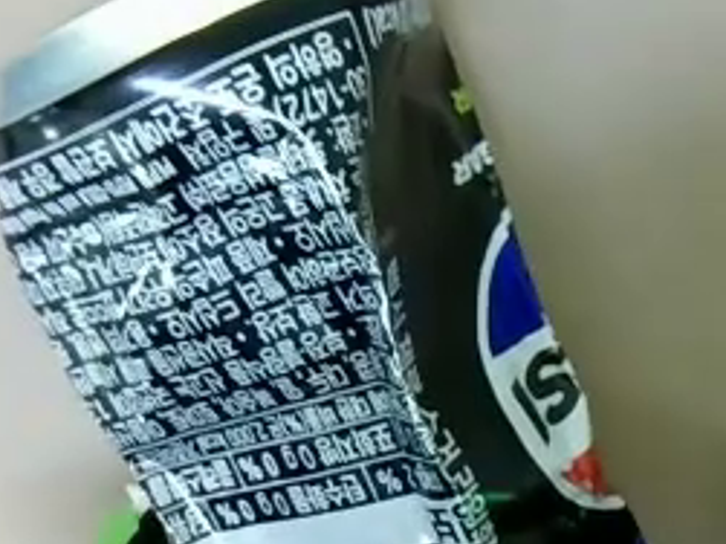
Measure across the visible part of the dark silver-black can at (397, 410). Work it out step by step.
True span: about 5.1 cm
Edges: (145, 509), (560, 347)
Span in pixels = sqrt((560 - 145)^2 + (509 - 347)^2) = 445 px
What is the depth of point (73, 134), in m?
0.102
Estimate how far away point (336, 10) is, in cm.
10.1
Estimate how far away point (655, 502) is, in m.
0.150
